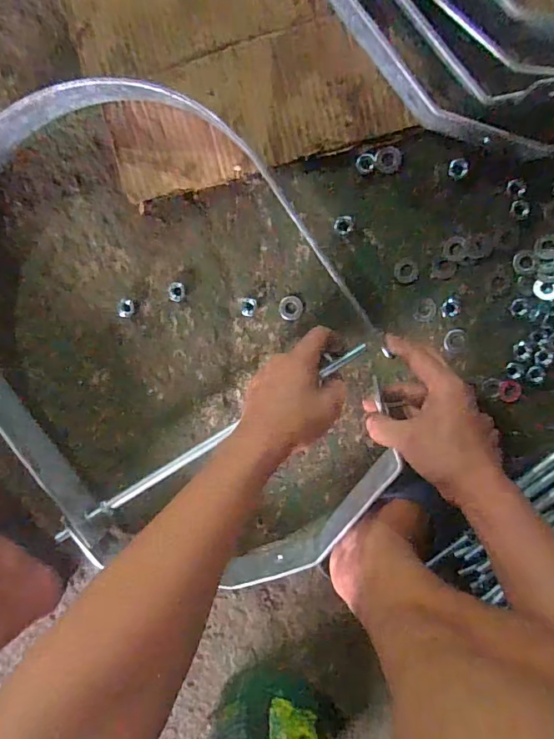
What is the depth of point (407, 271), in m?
0.489
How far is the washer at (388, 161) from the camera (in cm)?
47.4
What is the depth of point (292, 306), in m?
0.513
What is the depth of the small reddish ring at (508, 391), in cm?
50.4
